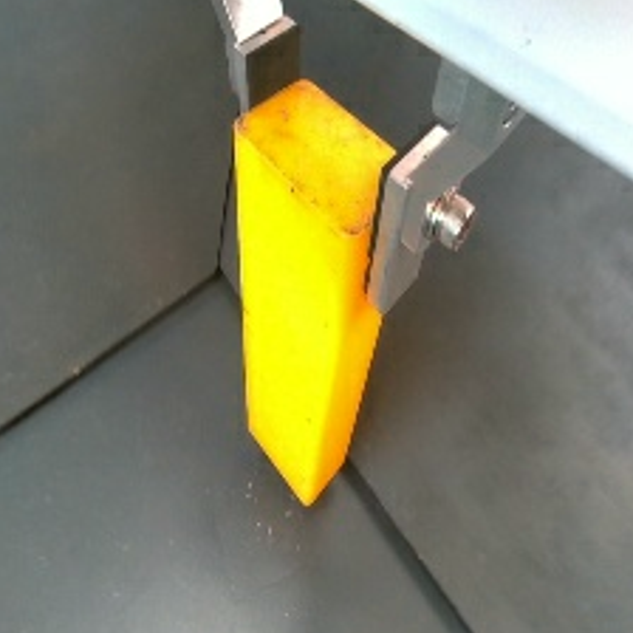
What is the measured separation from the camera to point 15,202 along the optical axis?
0.798 ft

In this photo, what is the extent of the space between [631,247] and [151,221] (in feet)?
0.868

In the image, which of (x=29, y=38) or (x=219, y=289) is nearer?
(x=29, y=38)

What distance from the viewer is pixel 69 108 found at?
0.833ft

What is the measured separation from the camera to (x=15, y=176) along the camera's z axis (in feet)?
0.795

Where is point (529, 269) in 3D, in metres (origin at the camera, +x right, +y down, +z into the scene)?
(0.105, -0.017, 0.221)

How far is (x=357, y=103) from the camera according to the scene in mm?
272

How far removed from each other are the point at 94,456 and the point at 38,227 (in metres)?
0.107

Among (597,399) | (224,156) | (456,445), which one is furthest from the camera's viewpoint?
(224,156)

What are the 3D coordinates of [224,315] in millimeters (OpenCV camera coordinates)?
(-65, -1, 310)

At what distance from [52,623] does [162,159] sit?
208mm

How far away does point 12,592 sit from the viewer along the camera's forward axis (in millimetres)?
220

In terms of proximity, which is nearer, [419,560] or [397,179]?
[397,179]

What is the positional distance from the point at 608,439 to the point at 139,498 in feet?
0.782

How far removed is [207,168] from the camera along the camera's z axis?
30.3 cm

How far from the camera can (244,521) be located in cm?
24.8

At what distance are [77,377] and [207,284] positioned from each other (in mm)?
98

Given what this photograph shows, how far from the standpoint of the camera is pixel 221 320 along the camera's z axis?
0.307 metres

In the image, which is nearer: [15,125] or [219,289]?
[15,125]

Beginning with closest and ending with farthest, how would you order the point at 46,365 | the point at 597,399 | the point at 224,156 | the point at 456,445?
the point at 597,399 < the point at 456,445 < the point at 46,365 < the point at 224,156

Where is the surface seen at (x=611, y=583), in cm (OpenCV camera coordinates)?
(12.9, 8.8, 20.0)

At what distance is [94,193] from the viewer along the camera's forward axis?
0.872 feet

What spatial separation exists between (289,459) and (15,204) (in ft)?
0.623
